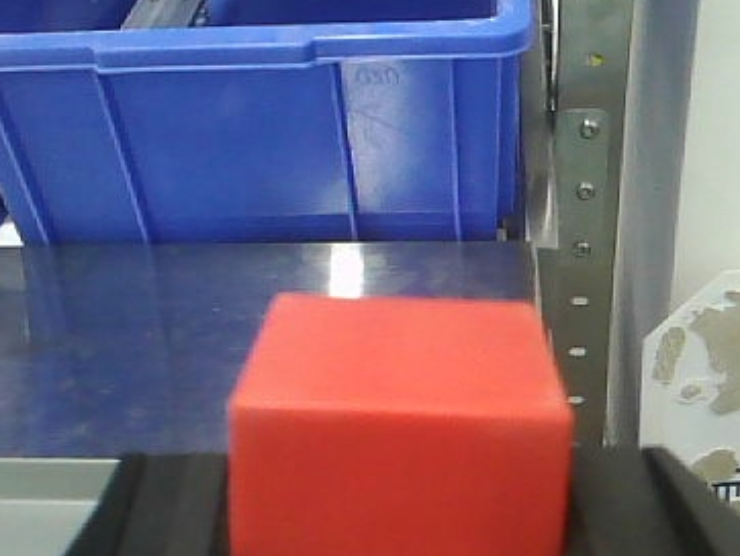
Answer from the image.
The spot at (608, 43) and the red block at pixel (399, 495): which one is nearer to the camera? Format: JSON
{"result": "red block at pixel (399, 495)"}

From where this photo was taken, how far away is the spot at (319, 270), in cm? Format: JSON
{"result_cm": 58.0}

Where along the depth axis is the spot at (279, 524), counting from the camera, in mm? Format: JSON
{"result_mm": 98}

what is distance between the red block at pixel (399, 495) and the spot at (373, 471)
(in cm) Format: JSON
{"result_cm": 0.4}

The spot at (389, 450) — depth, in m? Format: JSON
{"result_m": 0.096}

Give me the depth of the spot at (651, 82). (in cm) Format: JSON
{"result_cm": 85.2}

